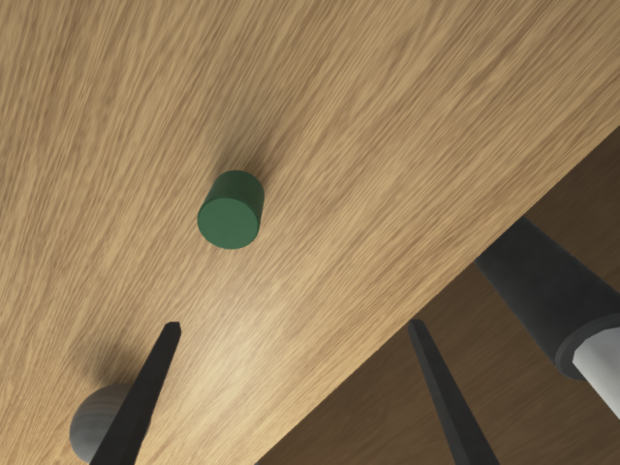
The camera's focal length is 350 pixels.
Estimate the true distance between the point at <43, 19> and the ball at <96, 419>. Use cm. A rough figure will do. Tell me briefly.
They're about 30cm apart.
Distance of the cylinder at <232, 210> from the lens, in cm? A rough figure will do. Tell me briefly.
Estimated at 21cm.
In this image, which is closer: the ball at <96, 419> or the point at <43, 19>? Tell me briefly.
The point at <43, 19>.
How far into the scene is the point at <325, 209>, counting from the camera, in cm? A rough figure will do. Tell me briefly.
Around 26cm.
